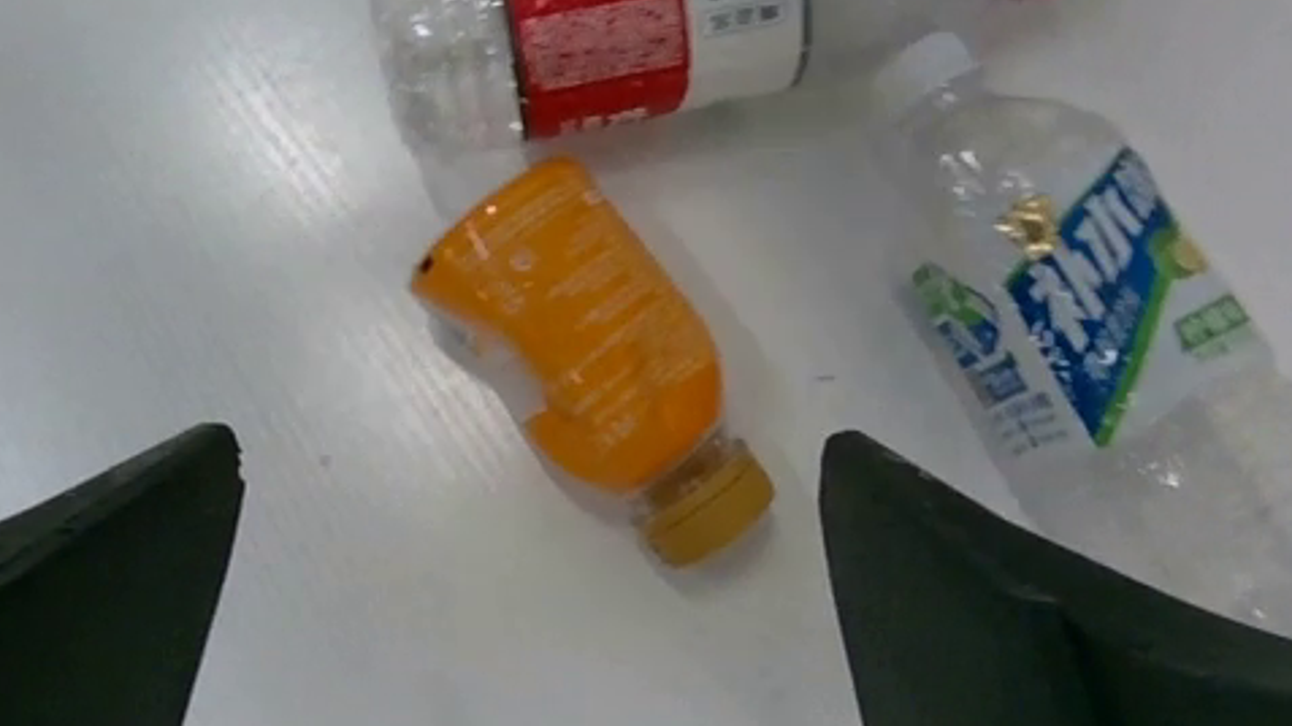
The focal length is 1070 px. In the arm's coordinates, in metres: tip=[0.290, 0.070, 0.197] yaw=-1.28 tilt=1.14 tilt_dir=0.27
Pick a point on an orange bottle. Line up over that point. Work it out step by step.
Orange bottle: at (545, 277)
Where the gripper would land: (522, 540)
Offset right in the picture ≈ 0.005 m
Offset up in the picture ≈ 0.065 m
Picture right, in the arm's axes = (cos(yaw), sin(yaw)) = (cos(-1.28), sin(-1.28)) = (0.287, -0.958)
Picture up, in the arm's axes = (-sin(yaw), cos(yaw)) = (0.958, 0.287)
Move = offset right × picture right + offset up × picture up = 0.005 × (0.287, -0.958) + 0.065 × (0.958, 0.287) = (0.064, 0.014) m
Target = tip + move = (0.290, 0.070) + (0.064, 0.014) = (0.354, 0.084) m
Length of the move = √(0.064² + 0.014²) = 0.066 m
Already lined up (within 0.02 m)? 0.066 ≥ 0.02, so no
